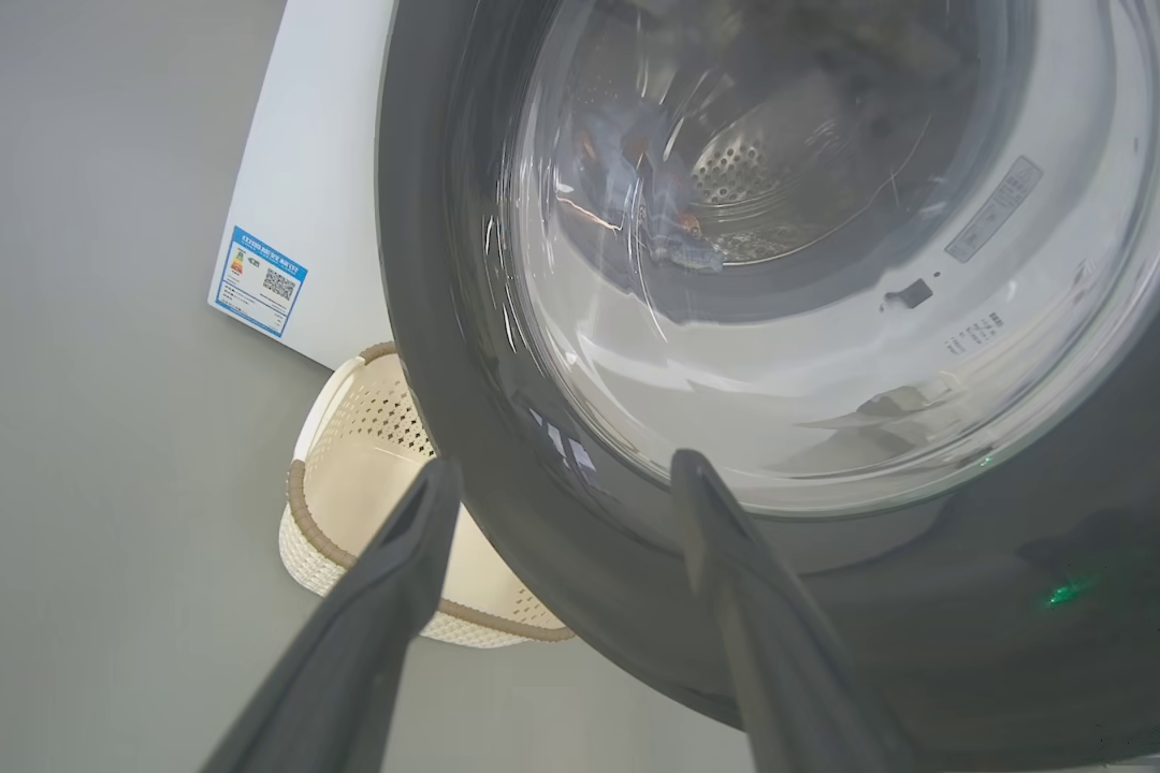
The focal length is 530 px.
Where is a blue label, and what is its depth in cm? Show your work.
Position in the image: (259, 281)
Opposite edges: (223, 265), (295, 302)
Size in pixels = √((295 - 223)² + (302 - 265)²) = 81 px
Actual size ≈ 7.2 cm
Distance from the camera = focal length · actual size / size in pixels = 530 · 7.2 / 81 = 47.1 cm
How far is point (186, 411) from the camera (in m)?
0.475
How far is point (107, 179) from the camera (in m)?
0.544
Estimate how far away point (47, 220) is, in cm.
48.4
